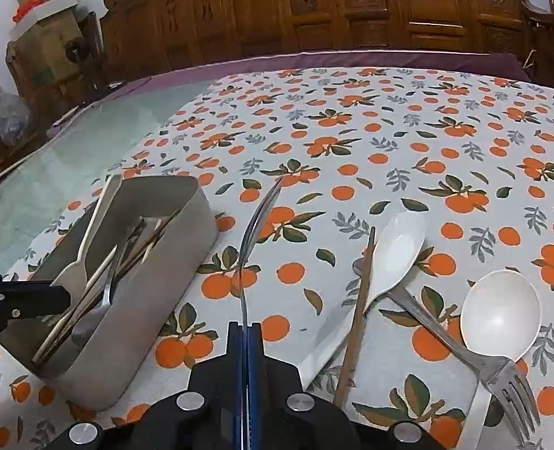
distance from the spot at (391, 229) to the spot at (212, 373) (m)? Around 0.184 metres
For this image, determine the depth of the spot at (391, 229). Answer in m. Around 0.238 metres
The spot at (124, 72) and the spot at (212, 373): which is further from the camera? The spot at (124, 72)
